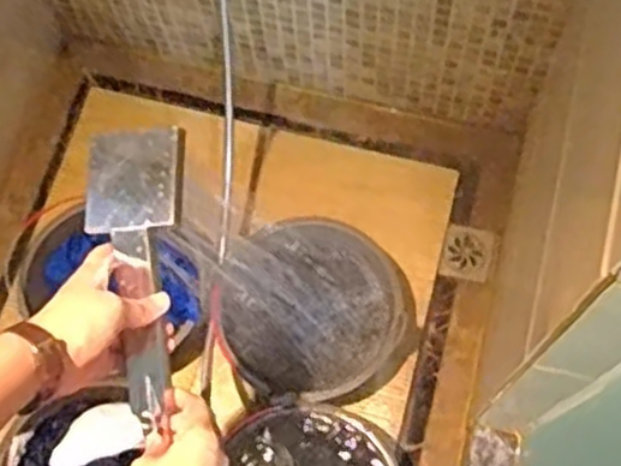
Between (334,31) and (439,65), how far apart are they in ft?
0.598

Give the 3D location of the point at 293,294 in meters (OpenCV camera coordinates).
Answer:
(-0.026, 0.095, 1.328)

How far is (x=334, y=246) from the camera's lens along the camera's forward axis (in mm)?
1362

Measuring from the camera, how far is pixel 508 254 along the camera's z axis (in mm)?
1485

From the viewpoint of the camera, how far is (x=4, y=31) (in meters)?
1.454

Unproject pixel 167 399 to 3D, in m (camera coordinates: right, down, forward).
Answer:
(-0.112, 0.131, 0.682)

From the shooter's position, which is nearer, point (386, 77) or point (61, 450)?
point (61, 450)

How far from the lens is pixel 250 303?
131.1 cm

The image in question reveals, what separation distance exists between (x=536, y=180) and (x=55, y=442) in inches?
34.16

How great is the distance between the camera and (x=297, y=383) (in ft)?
4.178

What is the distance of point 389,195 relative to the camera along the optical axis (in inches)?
60.24

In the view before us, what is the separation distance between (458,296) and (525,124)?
32.2 cm

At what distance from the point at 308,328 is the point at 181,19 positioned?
598 millimetres

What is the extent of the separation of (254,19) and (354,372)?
0.613m

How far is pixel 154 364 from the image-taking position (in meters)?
0.670

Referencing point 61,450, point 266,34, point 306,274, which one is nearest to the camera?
point 61,450

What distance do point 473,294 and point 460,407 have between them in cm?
20.3

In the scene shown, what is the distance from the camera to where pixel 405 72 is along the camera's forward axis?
1478 millimetres

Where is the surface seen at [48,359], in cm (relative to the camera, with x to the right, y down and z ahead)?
(-16.7, 8.1, 55.6)

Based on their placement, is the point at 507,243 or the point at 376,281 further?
the point at 507,243

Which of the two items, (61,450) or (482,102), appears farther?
(482,102)

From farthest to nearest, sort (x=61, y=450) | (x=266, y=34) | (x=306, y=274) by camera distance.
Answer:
1. (x=266, y=34)
2. (x=306, y=274)
3. (x=61, y=450)

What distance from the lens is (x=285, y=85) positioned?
1.637m
